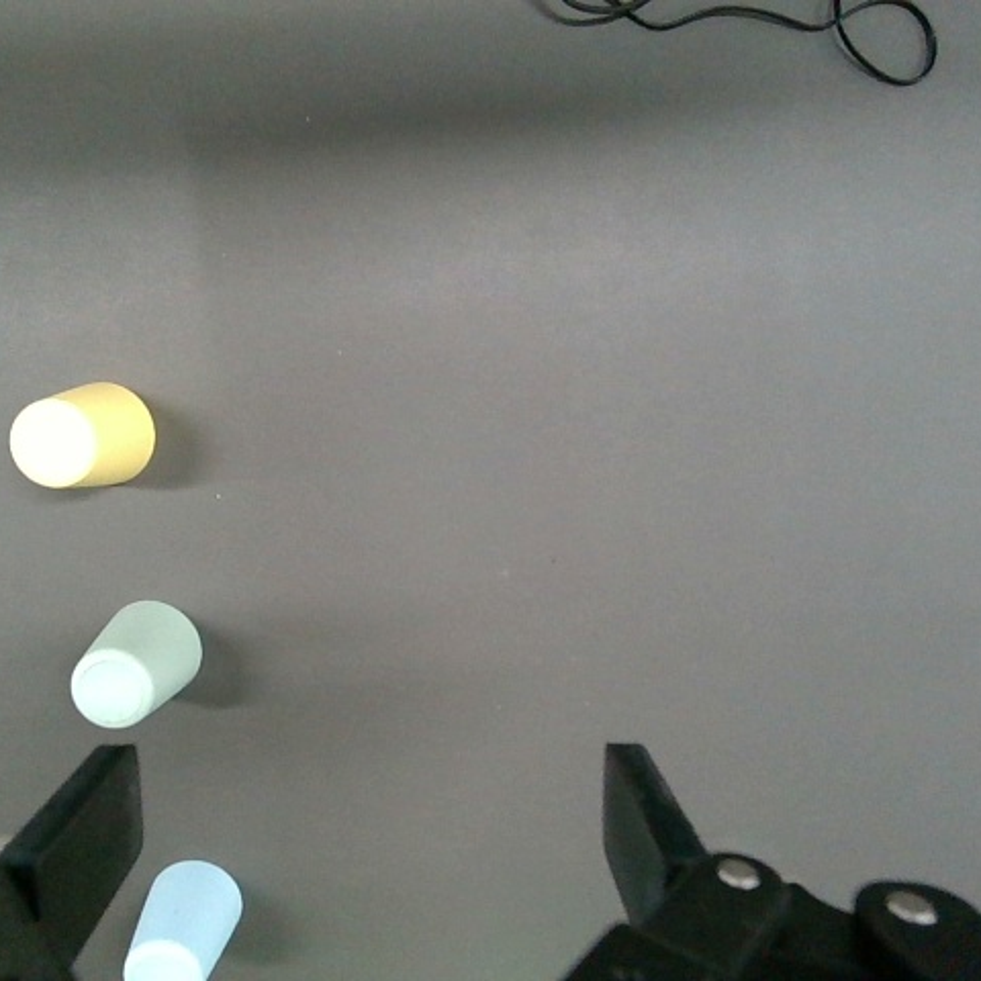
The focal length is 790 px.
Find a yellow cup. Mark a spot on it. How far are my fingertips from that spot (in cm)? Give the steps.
Where the fingertips would meet: at (356, 781), depth ≈ 16.4 cm
Yellow cup: at (82, 438), depth ≈ 50.3 cm
Ahead = object depth - fingertip depth = 50.3 - 16.4 = 33.9 cm
Right of the fingertips ≈ -19.7 cm
Down from the fingertips ≈ -9.5 cm
Total distance = √(ahead² + right² + down²) = √(33.9² + (-19.7)² + (-9.5)²) = 40.3 cm
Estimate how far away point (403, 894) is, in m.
0.641
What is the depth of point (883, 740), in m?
0.619
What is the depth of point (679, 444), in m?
0.584
